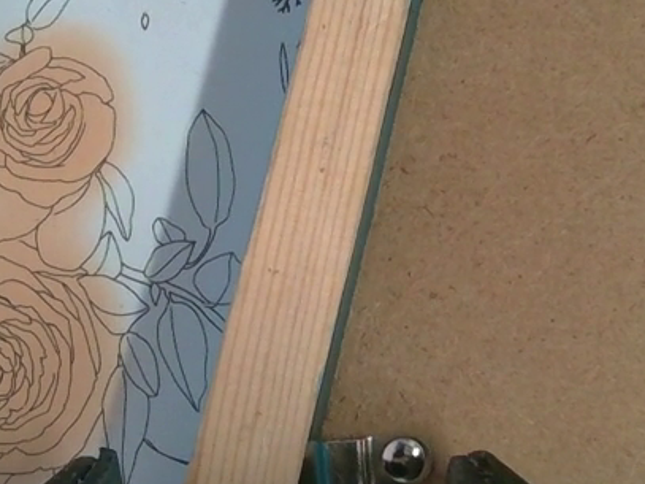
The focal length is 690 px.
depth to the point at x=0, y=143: 11.5 cm
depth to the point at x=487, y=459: 8.9 cm
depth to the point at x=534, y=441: 10.4 cm
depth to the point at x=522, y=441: 10.4 cm
